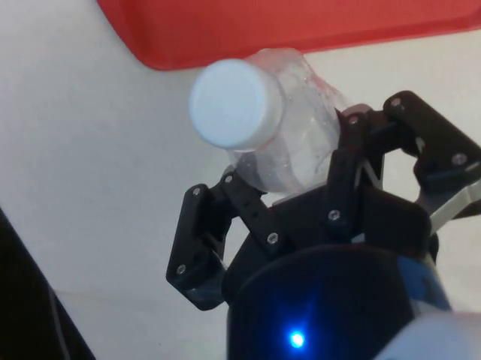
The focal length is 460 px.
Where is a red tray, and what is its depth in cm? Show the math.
Pixel: (170, 34)
Opposite edges: (119, 34), (432, 34)
Apparent size = 432 − 119 = 313 px
Actual size ≈ 29.6 cm
Depth = focal length × actual size / apparent size = 460 × 29.6 / 313 = 43.5 cm
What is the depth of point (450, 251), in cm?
65.1
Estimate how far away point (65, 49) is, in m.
0.45
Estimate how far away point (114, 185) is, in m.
0.56
